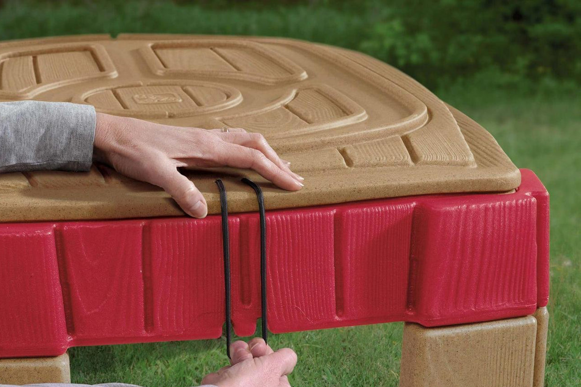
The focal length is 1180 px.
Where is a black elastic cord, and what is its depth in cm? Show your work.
Position in the image: (226, 262)
Edge pixels: (220, 180), (230, 357)
Size in pixels = sqrt((230 - 220)**2 + (357 - 180)**2) = 177 px
True size ~ 14.5 cm
Depth = focal length * true size / size in pixels = 1180 * 14.5 / 177 = 96.7 cm
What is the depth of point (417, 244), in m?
1.007
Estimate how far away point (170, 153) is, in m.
0.997
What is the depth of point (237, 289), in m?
1.002
